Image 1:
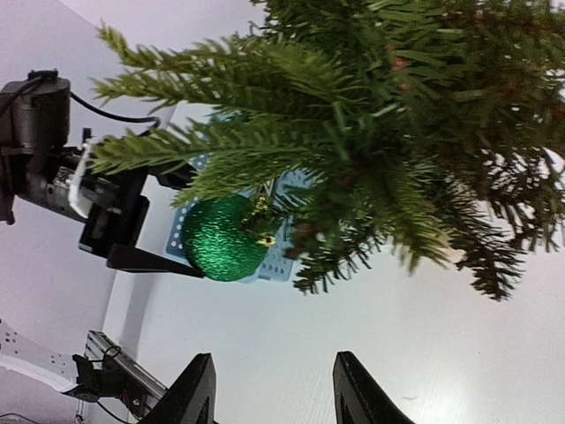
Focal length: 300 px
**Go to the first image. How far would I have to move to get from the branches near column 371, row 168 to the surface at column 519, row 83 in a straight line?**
5.8 centimeters

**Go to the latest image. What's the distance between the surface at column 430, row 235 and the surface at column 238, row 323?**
41.7 centimeters

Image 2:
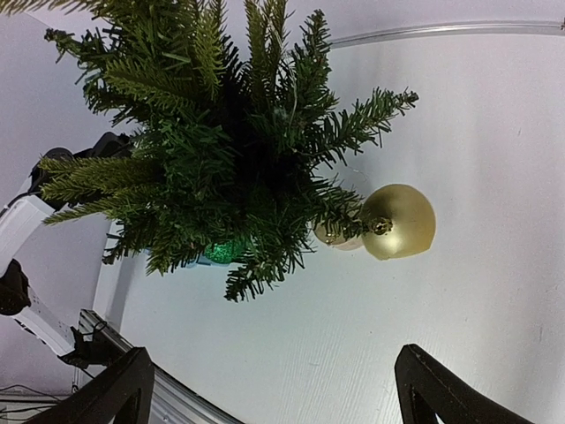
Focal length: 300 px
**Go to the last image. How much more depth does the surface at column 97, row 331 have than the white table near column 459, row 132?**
32.5 centimeters

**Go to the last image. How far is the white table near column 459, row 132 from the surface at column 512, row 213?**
13.7 centimeters

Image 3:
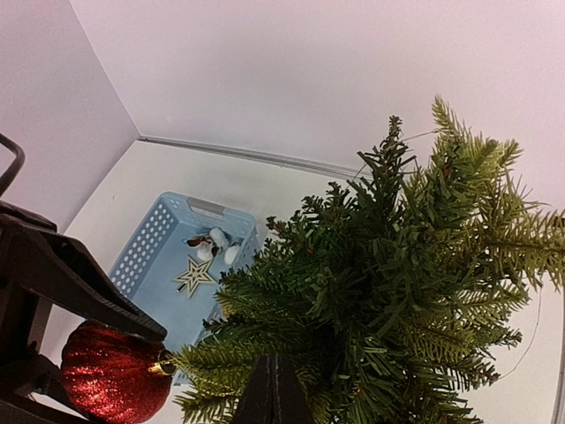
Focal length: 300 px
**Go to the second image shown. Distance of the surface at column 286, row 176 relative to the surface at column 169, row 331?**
51.7 centimeters

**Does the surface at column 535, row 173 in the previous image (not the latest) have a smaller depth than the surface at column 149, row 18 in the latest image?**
yes

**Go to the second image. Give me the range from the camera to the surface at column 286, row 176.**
18.5 centimeters

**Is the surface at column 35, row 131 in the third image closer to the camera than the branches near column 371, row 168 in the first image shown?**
no

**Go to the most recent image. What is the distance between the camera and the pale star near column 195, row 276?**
52.7 centimeters

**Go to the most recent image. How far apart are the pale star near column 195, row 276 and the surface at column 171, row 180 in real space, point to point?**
27.5 centimeters

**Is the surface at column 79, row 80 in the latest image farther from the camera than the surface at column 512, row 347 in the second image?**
yes

